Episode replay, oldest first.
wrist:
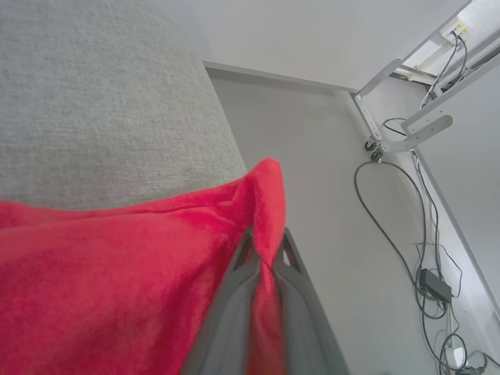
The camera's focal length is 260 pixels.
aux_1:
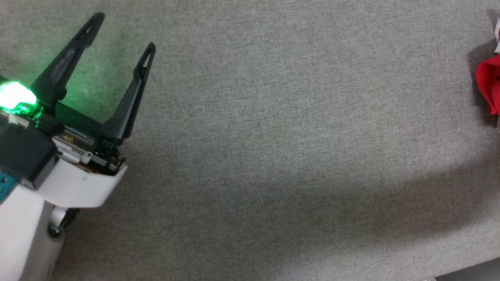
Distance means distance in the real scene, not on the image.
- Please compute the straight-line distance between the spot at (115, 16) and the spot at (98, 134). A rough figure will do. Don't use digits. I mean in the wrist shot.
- Thirteen centimetres
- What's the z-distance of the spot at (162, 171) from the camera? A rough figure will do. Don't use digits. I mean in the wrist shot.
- Sixteen centimetres
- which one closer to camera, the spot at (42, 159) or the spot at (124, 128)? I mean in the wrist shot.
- The spot at (42, 159)
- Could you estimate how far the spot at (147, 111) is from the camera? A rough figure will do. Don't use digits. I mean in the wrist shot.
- Eighteen centimetres
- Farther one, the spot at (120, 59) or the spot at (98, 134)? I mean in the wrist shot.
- The spot at (120, 59)
